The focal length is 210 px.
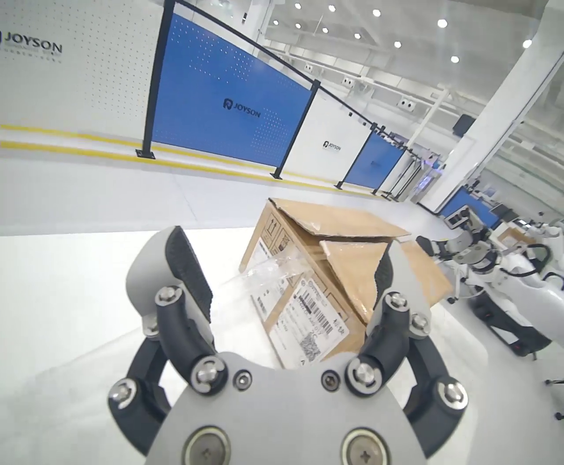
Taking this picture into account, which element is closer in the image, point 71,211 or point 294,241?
point 294,241

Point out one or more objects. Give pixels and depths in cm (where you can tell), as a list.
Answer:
- box (339, 220)
- white shipping label (314, 326): 25.1 cm

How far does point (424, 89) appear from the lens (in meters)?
6.046

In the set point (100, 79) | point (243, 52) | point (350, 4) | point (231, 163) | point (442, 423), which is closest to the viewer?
point (442, 423)

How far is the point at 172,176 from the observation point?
1.712 meters

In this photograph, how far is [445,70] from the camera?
18.836 ft

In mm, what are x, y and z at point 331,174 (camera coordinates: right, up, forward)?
(712, 941, 3376)

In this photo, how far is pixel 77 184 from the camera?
1181 mm

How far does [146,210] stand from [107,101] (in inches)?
36.47

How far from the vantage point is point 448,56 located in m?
5.577

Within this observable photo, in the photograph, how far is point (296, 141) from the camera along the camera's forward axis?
2.570 metres

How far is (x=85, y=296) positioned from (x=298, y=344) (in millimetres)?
285

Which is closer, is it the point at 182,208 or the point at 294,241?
the point at 294,241

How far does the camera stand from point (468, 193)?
553.8 centimetres

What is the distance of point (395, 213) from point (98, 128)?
14.673 feet

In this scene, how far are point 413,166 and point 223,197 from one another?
15.963ft

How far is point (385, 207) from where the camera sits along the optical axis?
4.272 metres

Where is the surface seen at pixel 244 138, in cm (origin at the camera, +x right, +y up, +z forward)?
(-44.7, 98.3, 216.9)
